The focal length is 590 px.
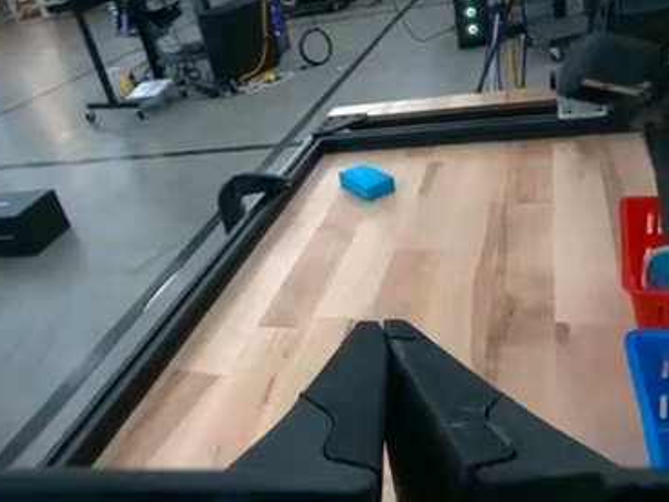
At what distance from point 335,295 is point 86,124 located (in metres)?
4.219

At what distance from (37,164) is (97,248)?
149.5 centimetres

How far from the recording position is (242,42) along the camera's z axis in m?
3.899

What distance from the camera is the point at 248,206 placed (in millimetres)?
646

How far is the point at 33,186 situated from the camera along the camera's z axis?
333.6cm

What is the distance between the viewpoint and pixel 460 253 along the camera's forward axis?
49.2 centimetres

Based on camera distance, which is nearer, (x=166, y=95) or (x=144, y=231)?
(x=144, y=231)

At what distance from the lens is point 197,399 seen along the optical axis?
404mm

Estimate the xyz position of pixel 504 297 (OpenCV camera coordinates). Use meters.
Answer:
(0.124, 0.034, 0.432)

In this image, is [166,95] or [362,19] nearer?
[166,95]

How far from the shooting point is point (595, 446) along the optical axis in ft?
1.028

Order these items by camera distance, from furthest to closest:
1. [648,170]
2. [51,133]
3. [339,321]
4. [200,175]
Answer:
[51,133]
[200,175]
[648,170]
[339,321]

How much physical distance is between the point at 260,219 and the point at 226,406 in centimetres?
23.9

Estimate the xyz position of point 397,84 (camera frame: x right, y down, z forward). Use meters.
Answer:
(0.379, -1.008, 3.553)

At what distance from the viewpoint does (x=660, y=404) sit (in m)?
0.305

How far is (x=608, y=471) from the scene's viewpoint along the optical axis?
3.7 cm

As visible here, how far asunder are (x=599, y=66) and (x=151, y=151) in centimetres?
337.4

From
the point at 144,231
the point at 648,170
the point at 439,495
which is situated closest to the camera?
the point at 439,495

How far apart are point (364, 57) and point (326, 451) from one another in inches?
171.73

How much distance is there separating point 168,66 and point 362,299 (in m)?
4.147

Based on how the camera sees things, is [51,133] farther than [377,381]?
Yes

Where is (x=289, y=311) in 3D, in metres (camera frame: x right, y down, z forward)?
(-0.036, 0.048, 0.471)

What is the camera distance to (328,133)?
753mm
